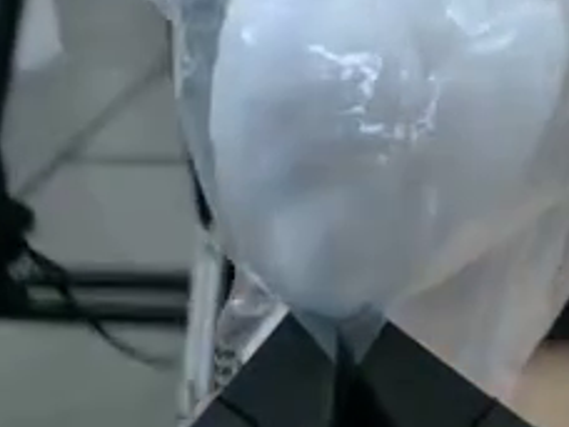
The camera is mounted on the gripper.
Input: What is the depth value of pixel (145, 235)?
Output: 272.5 centimetres
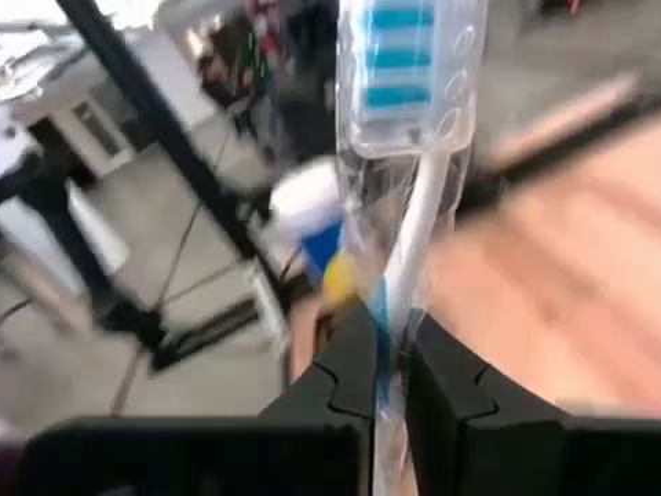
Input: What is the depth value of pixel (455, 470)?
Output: 6.1 centimetres
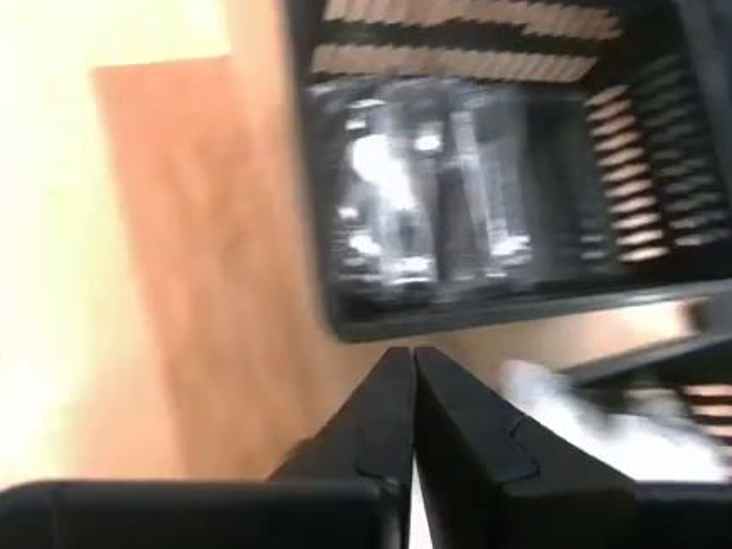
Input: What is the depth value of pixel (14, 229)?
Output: 16.7 centimetres
